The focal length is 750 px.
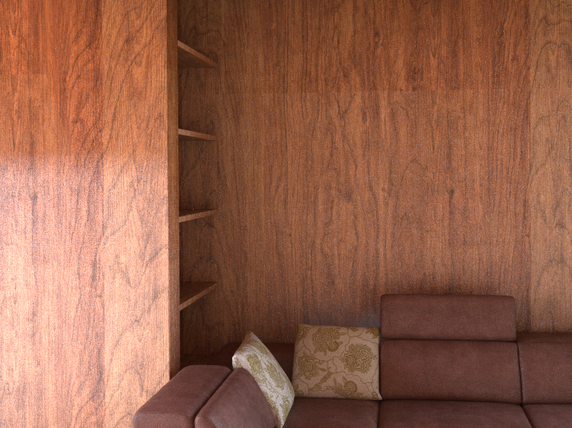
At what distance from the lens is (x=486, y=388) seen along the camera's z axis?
340cm

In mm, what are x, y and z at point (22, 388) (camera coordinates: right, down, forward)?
(-1101, 729, 3233)

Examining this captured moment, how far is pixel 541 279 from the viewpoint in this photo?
12.1ft

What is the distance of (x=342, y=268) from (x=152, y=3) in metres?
1.62

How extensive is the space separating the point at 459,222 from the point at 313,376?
41.5 inches

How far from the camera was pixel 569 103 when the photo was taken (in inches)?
143

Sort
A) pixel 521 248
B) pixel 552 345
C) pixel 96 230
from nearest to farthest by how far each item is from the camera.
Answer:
1. pixel 96 230
2. pixel 552 345
3. pixel 521 248

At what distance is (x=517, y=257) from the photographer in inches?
146

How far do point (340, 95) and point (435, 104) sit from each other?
1.58ft

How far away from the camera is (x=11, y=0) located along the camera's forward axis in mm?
3148

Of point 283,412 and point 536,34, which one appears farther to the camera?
point 536,34

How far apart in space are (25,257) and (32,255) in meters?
0.04

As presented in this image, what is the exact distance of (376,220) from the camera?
3.81 m

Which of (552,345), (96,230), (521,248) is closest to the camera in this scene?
(96,230)

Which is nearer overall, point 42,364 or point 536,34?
point 42,364

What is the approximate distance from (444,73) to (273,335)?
1593mm

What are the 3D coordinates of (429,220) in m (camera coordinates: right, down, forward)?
(0.72, 0.03, 3.77)

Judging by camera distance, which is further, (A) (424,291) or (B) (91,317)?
(A) (424,291)

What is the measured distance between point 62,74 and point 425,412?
209 centimetres

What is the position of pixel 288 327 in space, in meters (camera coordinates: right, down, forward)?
(0.01, 0.58, 3.91)

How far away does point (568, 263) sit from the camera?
368 cm

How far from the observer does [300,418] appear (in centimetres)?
321

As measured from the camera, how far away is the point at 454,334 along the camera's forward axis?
11.6 feet
